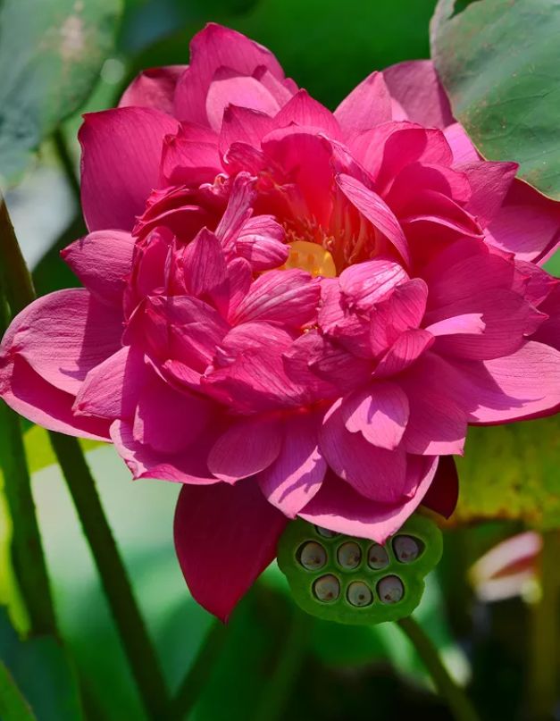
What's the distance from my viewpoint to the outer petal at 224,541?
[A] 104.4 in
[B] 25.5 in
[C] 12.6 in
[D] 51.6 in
[B]
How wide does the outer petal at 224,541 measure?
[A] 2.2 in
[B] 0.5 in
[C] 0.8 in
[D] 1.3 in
[A]
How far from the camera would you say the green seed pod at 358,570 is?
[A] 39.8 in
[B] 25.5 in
[B]
